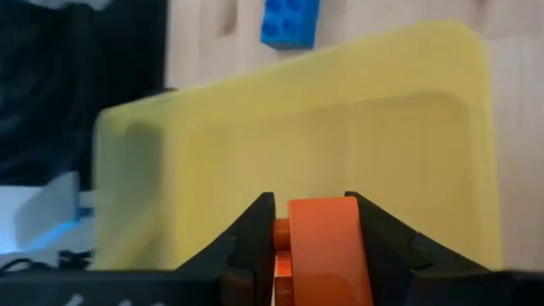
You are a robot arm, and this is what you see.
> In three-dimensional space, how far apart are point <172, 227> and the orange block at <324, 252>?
That's roughly 8.8 in.
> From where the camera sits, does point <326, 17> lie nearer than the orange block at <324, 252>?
No.
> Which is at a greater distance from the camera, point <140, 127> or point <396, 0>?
Point <140, 127> lies farther out.
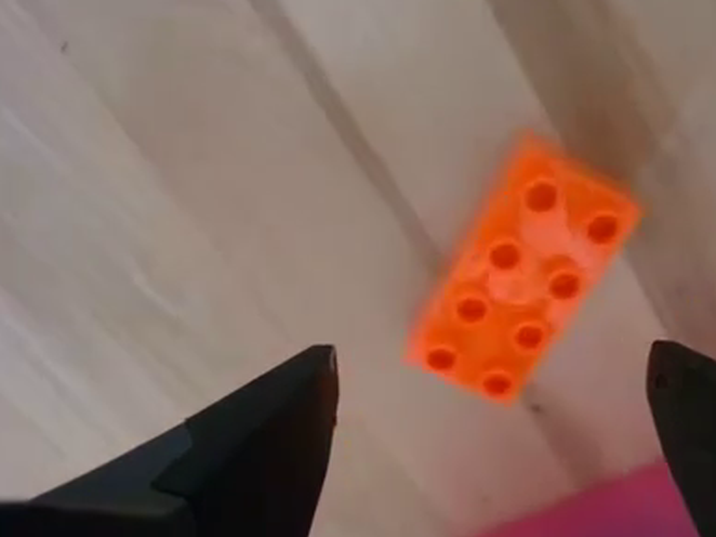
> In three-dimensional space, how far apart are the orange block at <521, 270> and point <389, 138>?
That's roughly 1.9 in.
